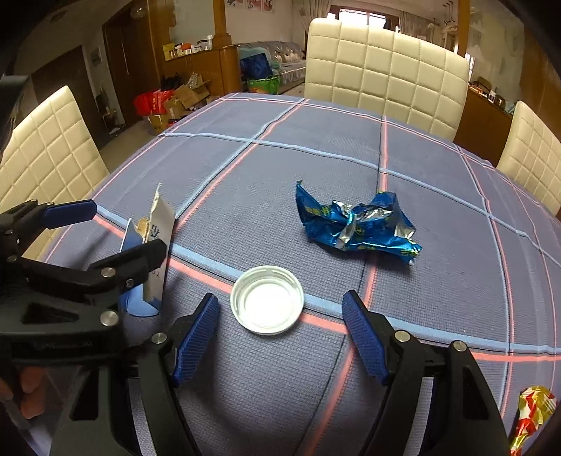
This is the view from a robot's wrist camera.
How far is the point at (142, 120) from where the picture was taken? Tell me briefly.

Roughly 2.493m from the viewpoint.

How far is the point at (396, 152) from where the picture was taken? Tell me briefly.

Roughly 0.235m from the viewpoint.

How far is the point at (282, 205) from where the picture was taken? Tell me briefly.

Roughly 0.173m from the viewpoint.

How far is the point at (129, 83) from where the picture was taken? Tell me briefly.

Roughly 1.919m from the viewpoint.

How far is the point at (140, 335) from where the picture was taken? Tell me briefly.

Roughly 0.108m from the viewpoint.

How far is the point at (170, 198) from where the picture was taken? Tell me briefly.

Roughly 0.184m from the viewpoint.

Give me the depth of the point at (235, 173). Tell me briefly.

Maybe 0.201m.

how far is it the point at (140, 335) to the point at (396, 152)
Tell me briefly.

roughly 0.324m

